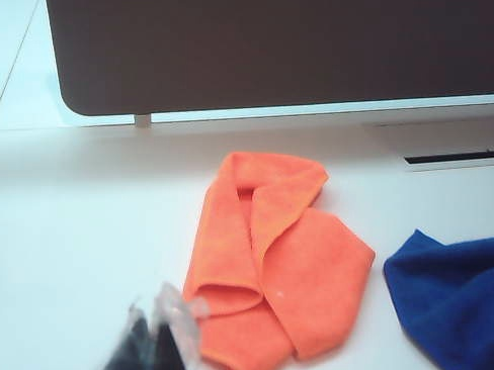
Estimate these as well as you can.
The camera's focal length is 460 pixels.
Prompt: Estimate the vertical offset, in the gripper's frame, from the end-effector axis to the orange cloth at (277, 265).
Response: Down by 201 millimetres.

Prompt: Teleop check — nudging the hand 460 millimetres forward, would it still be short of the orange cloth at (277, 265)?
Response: No.

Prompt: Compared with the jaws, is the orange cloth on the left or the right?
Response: Right.

